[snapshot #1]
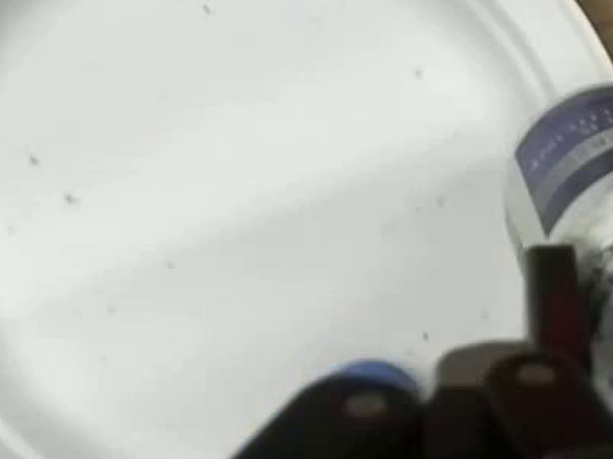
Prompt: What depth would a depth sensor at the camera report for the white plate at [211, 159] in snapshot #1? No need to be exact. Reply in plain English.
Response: The camera is separated from the white plate at [211, 159] in snapshot #1 by 32 cm.

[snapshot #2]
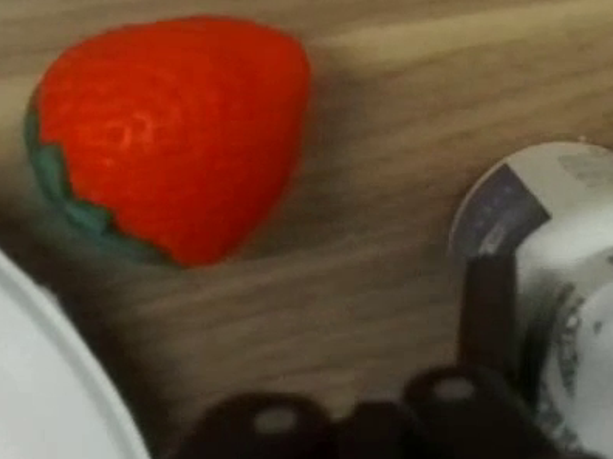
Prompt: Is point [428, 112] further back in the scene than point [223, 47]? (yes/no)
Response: yes

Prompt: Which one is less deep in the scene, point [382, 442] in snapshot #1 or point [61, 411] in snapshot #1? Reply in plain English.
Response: Between point [382, 442] in snapshot #1 and point [61, 411] in snapshot #1, the one that comes first in depth is point [382, 442] in snapshot #1.

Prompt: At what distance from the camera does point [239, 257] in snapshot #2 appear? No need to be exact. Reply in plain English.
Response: The camera sees point [239, 257] in snapshot #2 at a depth of 24 cm.

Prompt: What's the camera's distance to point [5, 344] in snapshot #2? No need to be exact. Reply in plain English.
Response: Seen from the camera, point [5, 344] in snapshot #2 lies at a depth of 23 cm.

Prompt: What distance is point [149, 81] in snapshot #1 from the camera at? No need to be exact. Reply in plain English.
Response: The camera sees point [149, 81] in snapshot #1 at a depth of 32 cm.

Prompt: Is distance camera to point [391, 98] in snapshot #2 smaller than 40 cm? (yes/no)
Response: yes

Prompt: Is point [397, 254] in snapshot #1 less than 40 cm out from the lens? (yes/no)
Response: yes

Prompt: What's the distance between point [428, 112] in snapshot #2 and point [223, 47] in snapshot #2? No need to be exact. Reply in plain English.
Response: The estimated distance from point [223, 47] in snapshot #2 to point [428, 112] in snapshot #2 is 5 cm.

